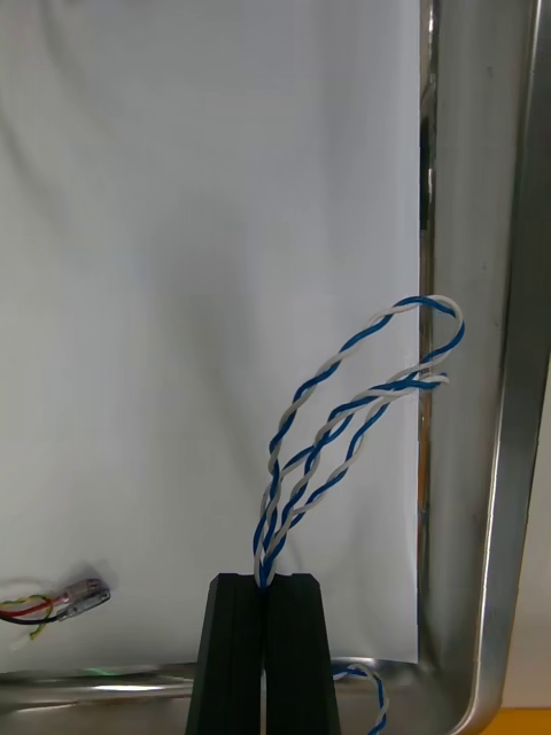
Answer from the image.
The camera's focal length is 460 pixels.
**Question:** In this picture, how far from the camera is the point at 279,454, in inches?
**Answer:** 6 inches

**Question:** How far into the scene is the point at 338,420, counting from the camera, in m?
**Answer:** 0.15 meters

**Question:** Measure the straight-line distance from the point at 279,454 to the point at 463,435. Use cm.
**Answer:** 6 centimeters

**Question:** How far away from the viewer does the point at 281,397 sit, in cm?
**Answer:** 15 centimeters

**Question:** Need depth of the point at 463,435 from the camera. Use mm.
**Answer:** 131 millimeters

